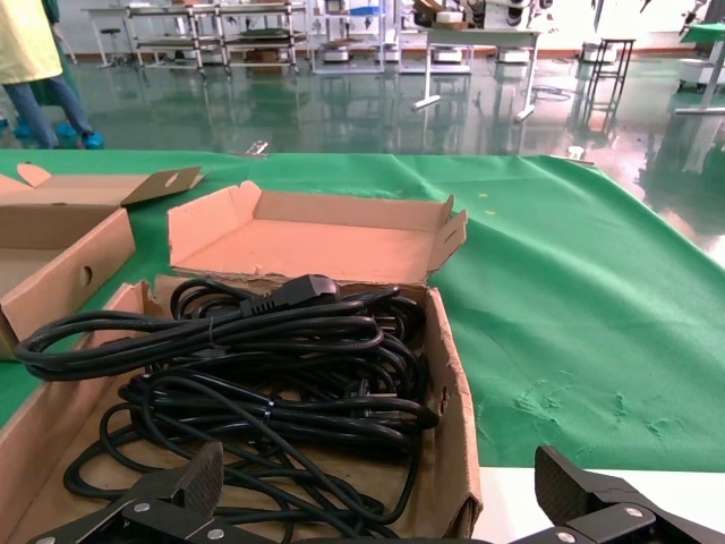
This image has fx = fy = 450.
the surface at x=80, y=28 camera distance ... 5.08 metres.
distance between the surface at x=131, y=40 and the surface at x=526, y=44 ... 4.54 metres.
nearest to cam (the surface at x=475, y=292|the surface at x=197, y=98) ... The surface at x=475, y=292.
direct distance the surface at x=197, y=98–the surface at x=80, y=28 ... 2.23 metres.
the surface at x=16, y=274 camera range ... 0.44 metres.
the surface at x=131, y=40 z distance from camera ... 5.07 metres.
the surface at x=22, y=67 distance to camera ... 2.52 metres.
